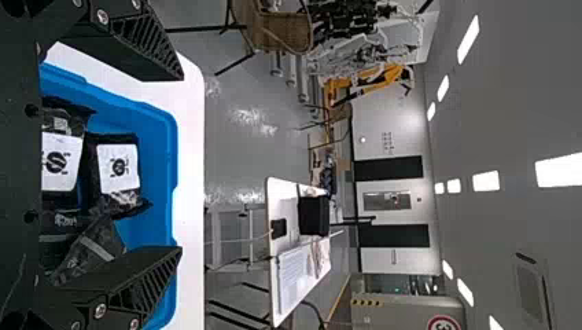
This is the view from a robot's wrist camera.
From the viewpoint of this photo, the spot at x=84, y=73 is 0.4 m away.
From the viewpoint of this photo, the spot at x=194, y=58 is 2.0 m away.
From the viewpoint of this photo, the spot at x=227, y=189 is 2.3 m away.
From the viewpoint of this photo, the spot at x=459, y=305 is 6.8 m away.
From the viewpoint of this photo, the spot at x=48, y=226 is 0.3 m away.
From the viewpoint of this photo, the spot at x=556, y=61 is 2.7 m away.
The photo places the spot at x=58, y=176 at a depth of 0.3 m.
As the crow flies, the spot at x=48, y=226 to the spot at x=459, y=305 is 8.3 m.
